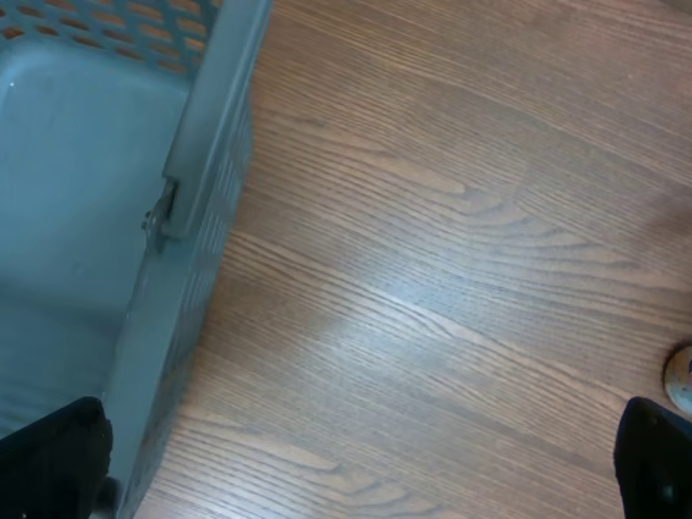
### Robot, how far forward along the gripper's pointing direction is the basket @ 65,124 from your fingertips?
About 345 mm.

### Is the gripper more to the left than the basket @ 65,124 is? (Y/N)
N

